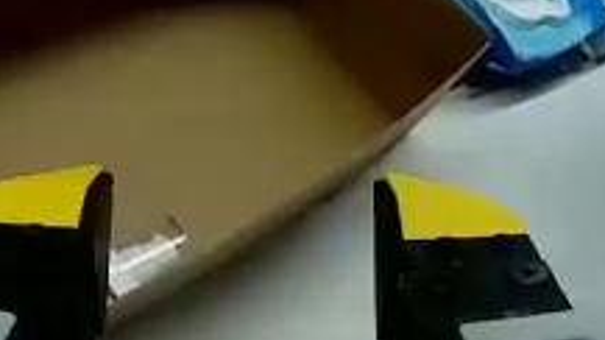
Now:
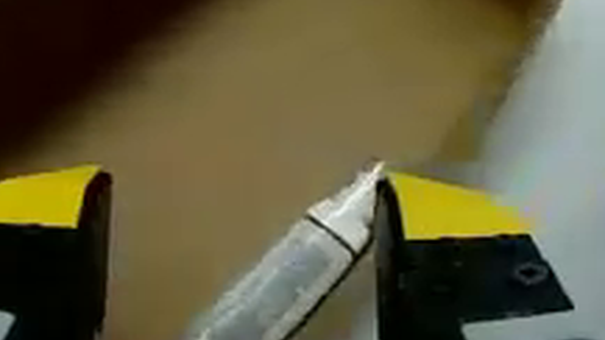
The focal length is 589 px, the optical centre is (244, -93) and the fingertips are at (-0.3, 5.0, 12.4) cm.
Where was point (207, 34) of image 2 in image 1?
[69, 70]
